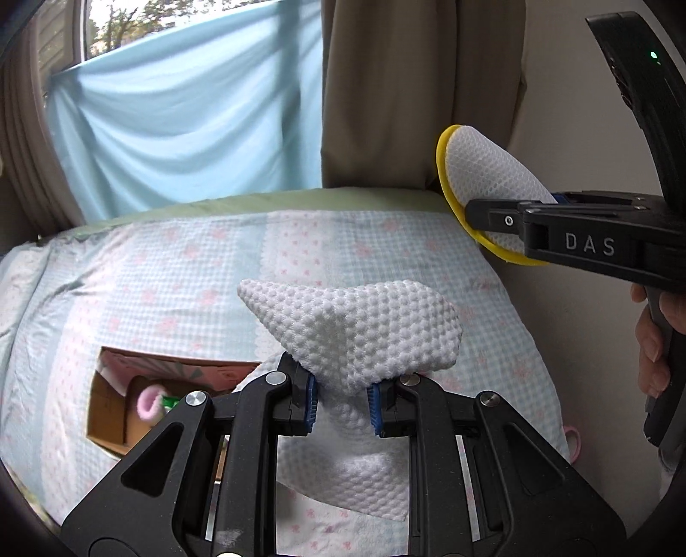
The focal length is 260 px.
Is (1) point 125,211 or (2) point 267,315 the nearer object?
(2) point 267,315

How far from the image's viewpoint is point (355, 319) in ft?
0.28

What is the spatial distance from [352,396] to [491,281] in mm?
572

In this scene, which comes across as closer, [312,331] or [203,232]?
[312,331]

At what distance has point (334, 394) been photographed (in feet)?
0.28

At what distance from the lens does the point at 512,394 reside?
0.36 metres

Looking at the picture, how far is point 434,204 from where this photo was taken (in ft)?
2.48

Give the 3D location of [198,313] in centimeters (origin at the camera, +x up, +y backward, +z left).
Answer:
(-10.5, -47.3, 29.5)

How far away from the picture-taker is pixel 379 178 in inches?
31.20

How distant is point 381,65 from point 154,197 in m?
1.02

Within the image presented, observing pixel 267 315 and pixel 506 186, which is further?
pixel 506 186

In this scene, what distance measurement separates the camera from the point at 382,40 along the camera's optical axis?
47.9cm

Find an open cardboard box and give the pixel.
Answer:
(112, 411)

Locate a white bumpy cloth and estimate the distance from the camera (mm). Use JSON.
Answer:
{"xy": [360, 334], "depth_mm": 85}

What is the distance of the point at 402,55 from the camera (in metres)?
0.49

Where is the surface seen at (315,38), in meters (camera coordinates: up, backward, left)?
(0.717, -0.615, 0.090)

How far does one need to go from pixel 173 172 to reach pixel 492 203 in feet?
3.64

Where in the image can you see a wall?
(578, 128)

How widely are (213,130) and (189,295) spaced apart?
62.8 centimetres

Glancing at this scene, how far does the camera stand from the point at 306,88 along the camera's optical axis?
74.5 centimetres
